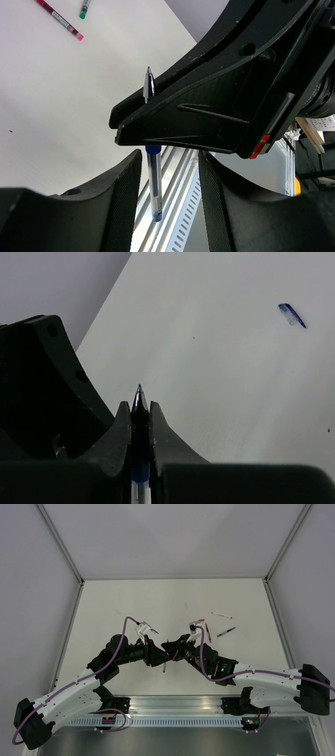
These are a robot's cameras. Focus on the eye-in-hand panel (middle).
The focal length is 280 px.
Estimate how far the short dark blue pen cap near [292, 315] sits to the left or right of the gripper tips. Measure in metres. It's 0.191 m to the right.
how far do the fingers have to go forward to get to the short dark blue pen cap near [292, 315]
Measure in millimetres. It's 201 mm.
